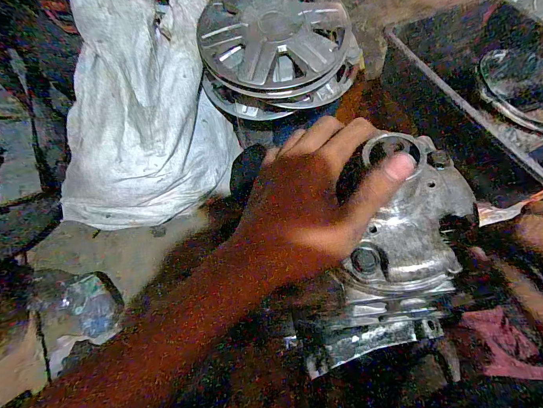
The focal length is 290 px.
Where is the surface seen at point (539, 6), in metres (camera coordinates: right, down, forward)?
(0.741, -0.545, 0.731)

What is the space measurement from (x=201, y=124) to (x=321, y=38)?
13.72 inches

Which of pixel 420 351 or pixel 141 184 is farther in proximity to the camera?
pixel 141 184

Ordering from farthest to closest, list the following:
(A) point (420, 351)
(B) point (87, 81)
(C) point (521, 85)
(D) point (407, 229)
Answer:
1. (B) point (87, 81)
2. (C) point (521, 85)
3. (A) point (420, 351)
4. (D) point (407, 229)

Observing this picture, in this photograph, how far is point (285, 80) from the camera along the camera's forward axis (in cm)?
61.5

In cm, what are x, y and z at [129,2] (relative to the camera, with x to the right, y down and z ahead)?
(-30.9, -44.2, 62.9)

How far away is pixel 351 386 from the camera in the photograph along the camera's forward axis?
1.161ft

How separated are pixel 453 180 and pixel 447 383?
25.4cm

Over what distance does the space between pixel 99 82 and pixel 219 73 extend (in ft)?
0.83

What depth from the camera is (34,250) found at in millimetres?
675

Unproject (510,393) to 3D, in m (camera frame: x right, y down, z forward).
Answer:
(0.247, 0.193, 0.300)

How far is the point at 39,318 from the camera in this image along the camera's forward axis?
2.211ft

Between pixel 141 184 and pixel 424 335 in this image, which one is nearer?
pixel 424 335

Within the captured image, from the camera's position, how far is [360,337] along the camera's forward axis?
36.6cm

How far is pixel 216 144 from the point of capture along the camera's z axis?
0.78 meters

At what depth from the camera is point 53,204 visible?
0.74 metres

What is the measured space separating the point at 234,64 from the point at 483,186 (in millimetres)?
539

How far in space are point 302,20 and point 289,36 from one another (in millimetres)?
51

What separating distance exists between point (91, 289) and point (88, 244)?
11.9cm

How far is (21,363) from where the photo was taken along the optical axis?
64.0 centimetres

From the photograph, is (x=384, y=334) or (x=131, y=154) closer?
(x=384, y=334)

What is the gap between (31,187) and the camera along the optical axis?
26.51 inches

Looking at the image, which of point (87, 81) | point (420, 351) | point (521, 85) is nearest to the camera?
point (420, 351)
